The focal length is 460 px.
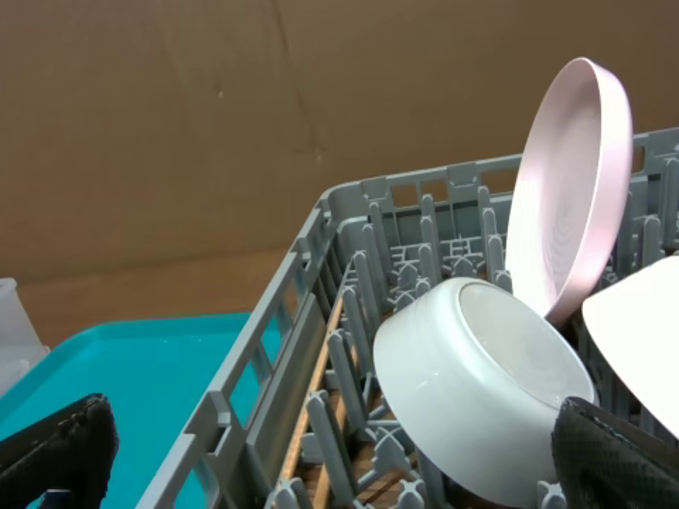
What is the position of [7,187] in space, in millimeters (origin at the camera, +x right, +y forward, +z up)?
(-516, 699, 105)

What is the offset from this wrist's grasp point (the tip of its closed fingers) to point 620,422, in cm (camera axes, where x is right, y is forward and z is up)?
(5.0, -1.6, 0.6)

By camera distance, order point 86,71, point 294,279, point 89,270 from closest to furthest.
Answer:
point 294,279, point 86,71, point 89,270

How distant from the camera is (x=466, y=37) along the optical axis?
19.86 inches

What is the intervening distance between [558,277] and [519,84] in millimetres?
289

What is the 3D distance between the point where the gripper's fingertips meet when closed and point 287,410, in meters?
0.237

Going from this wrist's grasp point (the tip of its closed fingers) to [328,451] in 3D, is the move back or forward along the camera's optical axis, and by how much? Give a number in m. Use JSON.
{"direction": "forward", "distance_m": 0.154}

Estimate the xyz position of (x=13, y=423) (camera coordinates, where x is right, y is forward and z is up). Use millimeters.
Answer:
(-311, 429, -161)

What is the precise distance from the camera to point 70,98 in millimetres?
612

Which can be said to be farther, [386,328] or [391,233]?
[391,233]

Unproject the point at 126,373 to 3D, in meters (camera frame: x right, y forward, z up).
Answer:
(-0.215, 0.458, -0.120)

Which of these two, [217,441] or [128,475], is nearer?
[217,441]

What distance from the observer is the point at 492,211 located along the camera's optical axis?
46.2 cm

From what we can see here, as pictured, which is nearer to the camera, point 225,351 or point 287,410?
point 287,410

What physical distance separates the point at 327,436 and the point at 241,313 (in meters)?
0.303

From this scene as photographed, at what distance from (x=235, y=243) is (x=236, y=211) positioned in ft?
0.175

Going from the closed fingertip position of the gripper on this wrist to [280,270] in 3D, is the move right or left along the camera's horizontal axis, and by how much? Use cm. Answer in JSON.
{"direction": "left", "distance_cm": 4.4}

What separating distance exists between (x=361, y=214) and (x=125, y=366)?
0.298 m

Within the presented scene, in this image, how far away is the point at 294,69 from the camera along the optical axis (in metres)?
0.547

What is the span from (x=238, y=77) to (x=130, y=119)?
0.552ft

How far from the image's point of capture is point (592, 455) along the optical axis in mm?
82

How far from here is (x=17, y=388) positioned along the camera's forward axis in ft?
1.505

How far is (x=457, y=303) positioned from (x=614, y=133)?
125mm

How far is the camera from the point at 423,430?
0.197 meters

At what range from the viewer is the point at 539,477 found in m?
0.186

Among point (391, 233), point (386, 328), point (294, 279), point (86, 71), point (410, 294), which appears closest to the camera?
point (386, 328)

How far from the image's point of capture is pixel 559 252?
0.334 m
